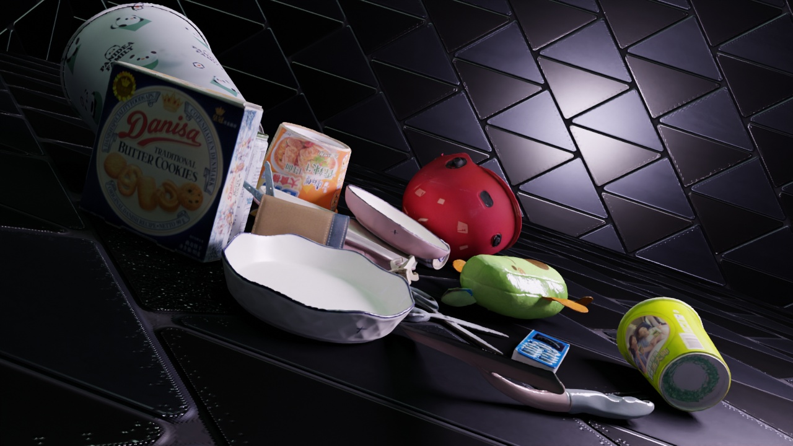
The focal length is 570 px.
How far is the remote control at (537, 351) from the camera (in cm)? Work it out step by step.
Edge pixels: (518, 344), (562, 361)
Physical span parallel to the image plane ≈ 5.6 cm
Apparent span = sqrt((562 - 518)^2 + (361 - 344)^2) = 47 px
Distance = focal length * physical span / apparent span = 570 * 5.6 / 47 = 67.9 cm
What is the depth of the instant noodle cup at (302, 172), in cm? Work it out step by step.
Edge pixels: (268, 149), (344, 179)
Physical span parallel to the image plane ≈ 13.3 cm
Apparent span = sqrt((344 - 268)^2 + (179 - 149)^2) = 82 px
Distance = focal length * physical span / apparent span = 570 * 13.3 / 82 = 92.5 cm
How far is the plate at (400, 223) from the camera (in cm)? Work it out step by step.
Edge pixels: (345, 189), (447, 256)
Physical span parallel to the image plane ≈ 19.4 cm
Apparent span = sqrt((447 - 345)^2 + (256 - 189)^2) = 122 px
Distance = focal length * physical span / apparent span = 570 * 19.4 / 122 = 90.6 cm
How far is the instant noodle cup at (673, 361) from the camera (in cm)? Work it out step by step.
Edge pixels: (632, 306), (722, 399)
Physical span parallel to the image plane ≈ 16.1 cm
Apparent span = sqrt((722 - 632)^2 + (399 - 306)^2) = 129 px
Distance = focal length * physical span / apparent span = 570 * 16.1 / 129 = 71.1 cm
